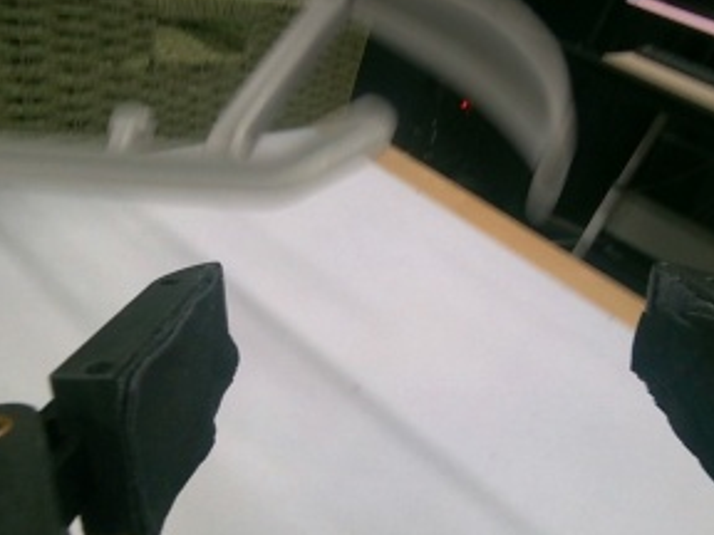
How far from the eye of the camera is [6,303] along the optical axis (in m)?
0.272

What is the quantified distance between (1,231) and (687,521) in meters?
0.406

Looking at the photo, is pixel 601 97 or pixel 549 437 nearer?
pixel 549 437

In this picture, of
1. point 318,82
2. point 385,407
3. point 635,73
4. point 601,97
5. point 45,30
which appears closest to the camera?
point 385,407

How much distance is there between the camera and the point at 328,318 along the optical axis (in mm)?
327

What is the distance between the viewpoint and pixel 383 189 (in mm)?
483

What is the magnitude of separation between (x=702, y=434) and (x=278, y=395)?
219 mm

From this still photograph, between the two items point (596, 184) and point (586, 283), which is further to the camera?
point (596, 184)

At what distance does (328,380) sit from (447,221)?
0.227m

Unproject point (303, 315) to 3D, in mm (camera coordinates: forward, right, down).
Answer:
(322, -31, 28)

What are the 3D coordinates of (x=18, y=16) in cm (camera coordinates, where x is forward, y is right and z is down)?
(31.5, -19.4, -14.5)

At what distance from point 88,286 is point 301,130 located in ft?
0.982

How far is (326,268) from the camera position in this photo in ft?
1.200

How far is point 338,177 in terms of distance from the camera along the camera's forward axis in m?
0.479

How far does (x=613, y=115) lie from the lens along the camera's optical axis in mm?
1462

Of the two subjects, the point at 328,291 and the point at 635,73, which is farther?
the point at 635,73

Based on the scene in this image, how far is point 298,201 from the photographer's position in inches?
16.78

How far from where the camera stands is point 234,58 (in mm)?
436

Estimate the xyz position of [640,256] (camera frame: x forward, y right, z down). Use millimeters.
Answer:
(1588, 864, -34)

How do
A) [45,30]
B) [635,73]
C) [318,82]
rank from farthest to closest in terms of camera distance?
1. [635,73]
2. [318,82]
3. [45,30]

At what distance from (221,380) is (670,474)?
12.05 inches

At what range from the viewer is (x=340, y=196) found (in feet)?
1.479

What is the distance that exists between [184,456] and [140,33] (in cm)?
36.6
